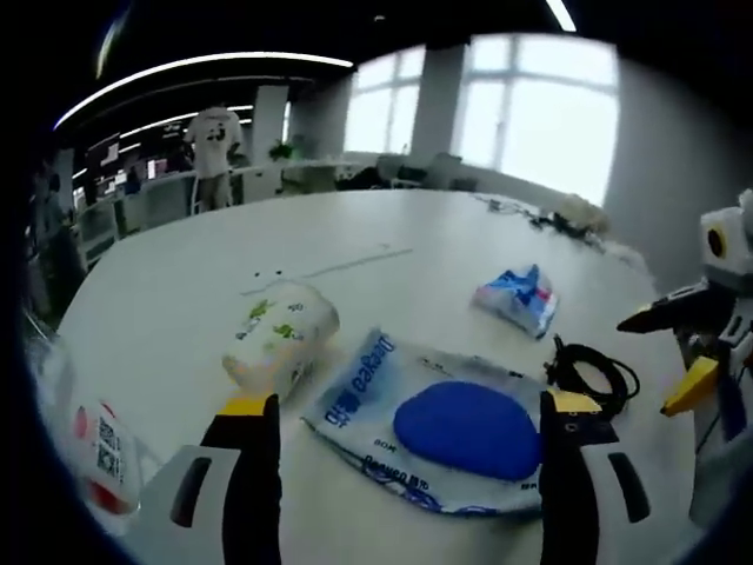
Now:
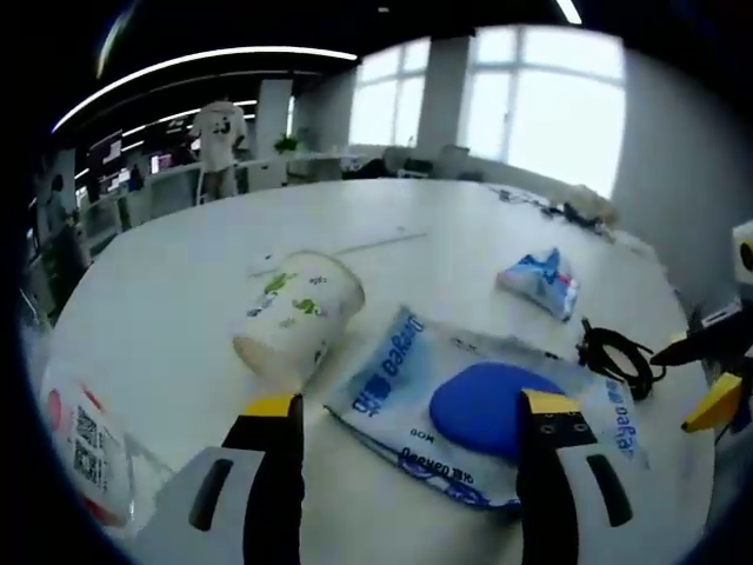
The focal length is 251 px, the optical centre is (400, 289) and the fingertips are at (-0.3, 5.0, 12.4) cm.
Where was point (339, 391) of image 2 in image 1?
[313, 405]
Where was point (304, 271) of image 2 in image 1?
[283, 299]
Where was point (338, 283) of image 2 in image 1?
[313, 309]
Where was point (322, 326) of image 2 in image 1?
[299, 349]
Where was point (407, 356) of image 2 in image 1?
[376, 374]
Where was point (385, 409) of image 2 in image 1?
[353, 421]
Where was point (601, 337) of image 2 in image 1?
[575, 353]
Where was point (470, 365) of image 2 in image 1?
[433, 383]
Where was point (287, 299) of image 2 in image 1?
[268, 325]
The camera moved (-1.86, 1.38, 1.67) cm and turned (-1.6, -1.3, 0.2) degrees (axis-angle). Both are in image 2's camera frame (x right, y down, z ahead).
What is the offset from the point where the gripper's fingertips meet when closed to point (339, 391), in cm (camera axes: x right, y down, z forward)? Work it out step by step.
In image 1: (313, 405)
Lens distortion: too large to triangulate
Depth by eye ≈ 13.3 cm
Right of the camera ≈ -3.6 cm
Down from the camera ≈ 5.9 cm
Offset = (right, down, depth) − fingertips = (-3.6, 5.9, 13.3) − (-0.3, 5.0, 12.4) = (-3.3, 0.9, 0.9) cm
Is that point where the fingertips would close? maybe
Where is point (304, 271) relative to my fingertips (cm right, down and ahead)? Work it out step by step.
In image 1: (283, 299)
Lens distortion: too large to triangulate
Depth by eye ≈ 15.6 cm
Right of the camera ≈ -6.4 cm
Down from the camera ≈ -1.2 cm
Offset = (right, down, depth) − fingertips = (-6.4, -1.2, 15.6) − (-0.3, 5.0, 12.4) = (-6.1, -6.2, 3.2) cm
Is that point where the fingertips would close? no
